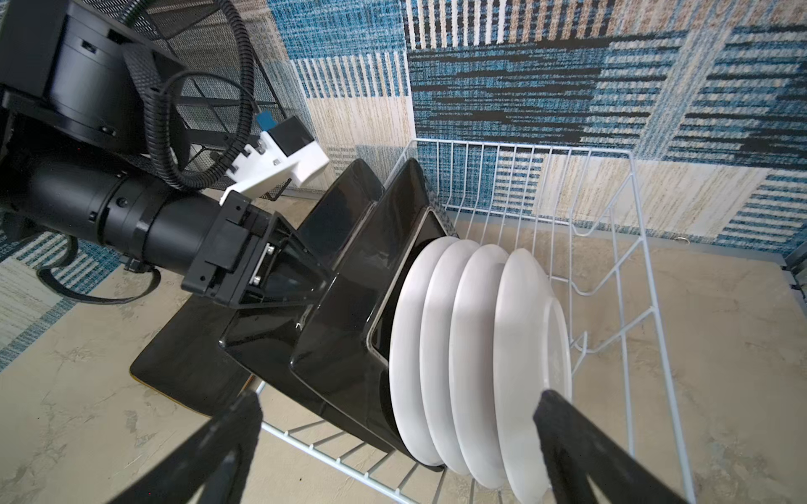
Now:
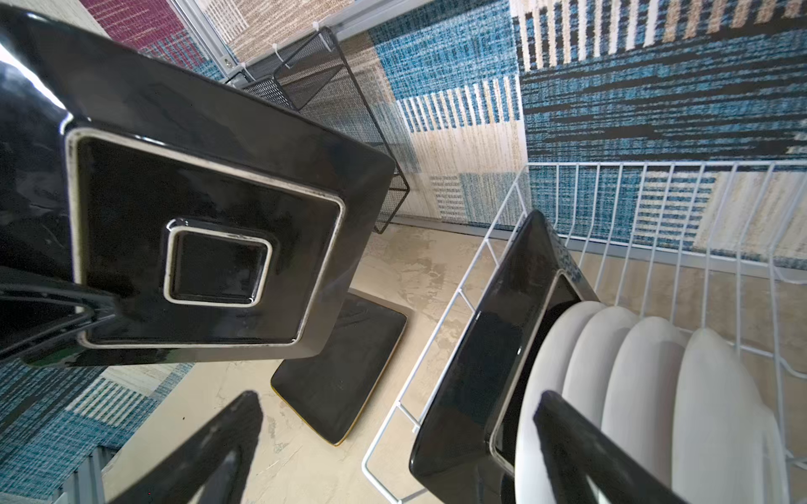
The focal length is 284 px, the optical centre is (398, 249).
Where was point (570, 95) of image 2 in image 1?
[447, 77]
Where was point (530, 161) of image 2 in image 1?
[417, 137]
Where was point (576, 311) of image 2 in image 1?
[440, 241]
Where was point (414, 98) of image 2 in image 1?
[309, 60]
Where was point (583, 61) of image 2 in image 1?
[455, 47]
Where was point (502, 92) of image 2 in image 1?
[393, 66]
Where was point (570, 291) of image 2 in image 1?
[437, 227]
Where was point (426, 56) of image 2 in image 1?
[321, 16]
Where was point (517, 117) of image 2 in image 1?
[406, 93]
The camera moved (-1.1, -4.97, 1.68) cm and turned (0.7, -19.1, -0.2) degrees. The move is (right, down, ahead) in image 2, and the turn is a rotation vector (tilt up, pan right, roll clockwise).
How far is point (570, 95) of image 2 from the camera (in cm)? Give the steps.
In image 1: (447, 77)
Lens distortion: small, but non-square pixels can throw off triangulation
Depth by eye ≈ 36.1 cm
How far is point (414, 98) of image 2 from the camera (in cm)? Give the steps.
In image 1: (309, 60)
Lens distortion: small, but non-square pixels can throw off triangulation
Depth by eye ≈ 48.9 cm
